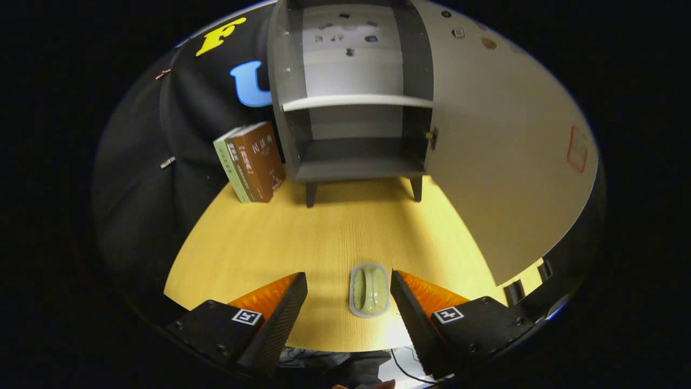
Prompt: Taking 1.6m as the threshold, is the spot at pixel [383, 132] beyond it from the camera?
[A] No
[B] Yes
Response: [A]

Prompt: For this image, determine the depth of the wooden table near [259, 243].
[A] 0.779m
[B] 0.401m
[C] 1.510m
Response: [B]

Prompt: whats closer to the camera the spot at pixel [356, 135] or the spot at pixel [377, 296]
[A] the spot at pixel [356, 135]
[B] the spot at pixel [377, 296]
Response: [B]

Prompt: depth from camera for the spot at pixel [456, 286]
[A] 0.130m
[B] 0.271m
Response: [B]

